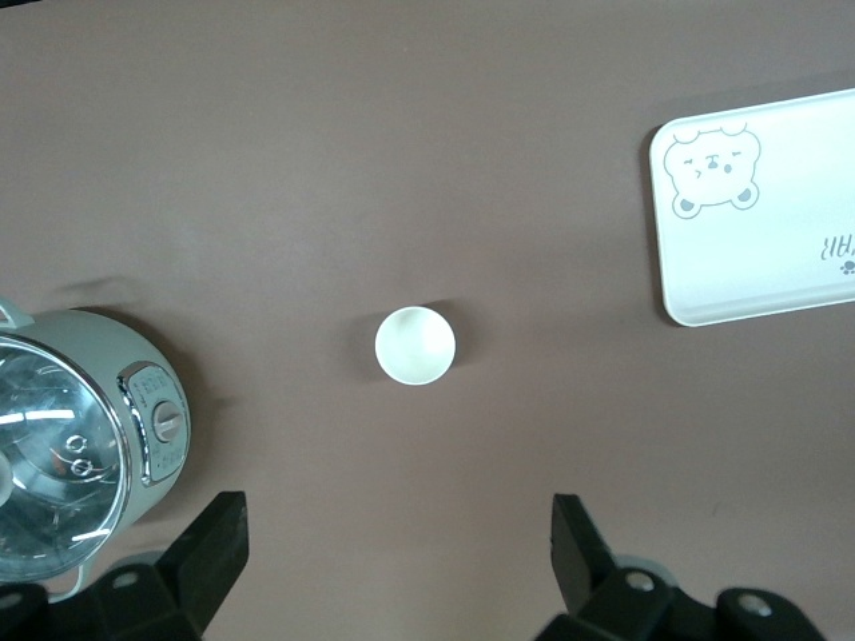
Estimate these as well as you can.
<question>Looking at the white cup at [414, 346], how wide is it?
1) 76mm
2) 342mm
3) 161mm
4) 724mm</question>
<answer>1) 76mm</answer>
